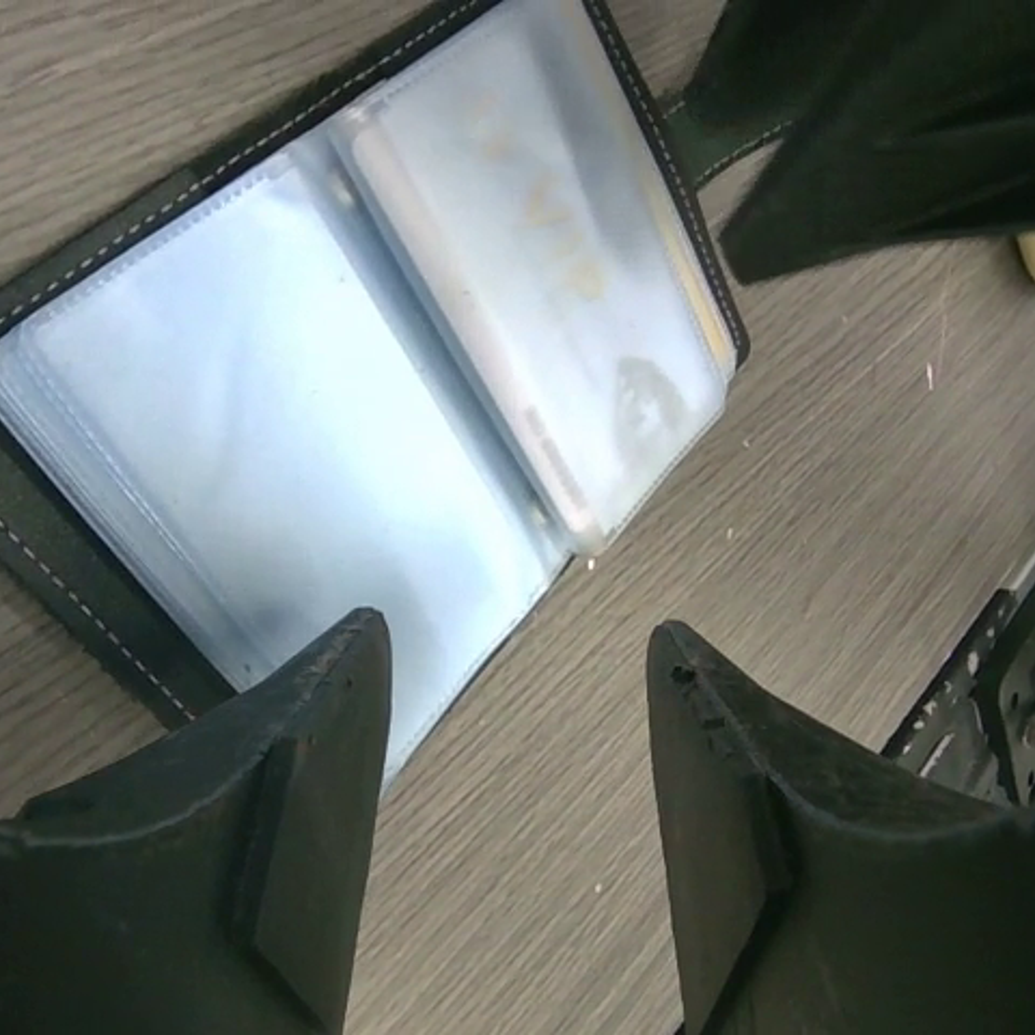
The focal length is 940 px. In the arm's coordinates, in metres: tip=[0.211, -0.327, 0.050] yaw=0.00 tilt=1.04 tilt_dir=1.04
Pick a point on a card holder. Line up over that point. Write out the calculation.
Card holder: pixel (223, 421)
Where the gripper would land: (424, 618)
Error right in the image ~ -0.038 m
Error up in the image ~ 0.033 m
Image right, in the arm's axes = (cos(yaw), sin(yaw)) = (cos(0.00), sin(0.00)) = (1.000, 0.000)
Image up, in the arm's axes = (-sin(yaw), cos(yaw)) = (0.000, 1.000)
Move = error right * image right + error up * image up = -0.038 * (1.000, 0.000) + 0.033 * (0.000, 1.000) = (-0.038, 0.033) m
Target = tip + move = (0.211, -0.327) + (-0.038, 0.033) = (0.173, -0.294) m
Distance to move = sqrt((-0.038)**2 + 0.033**2) = 0.050 m
Lined up before the move (within 0.02 m)? 0.050 >= 0.02, so no
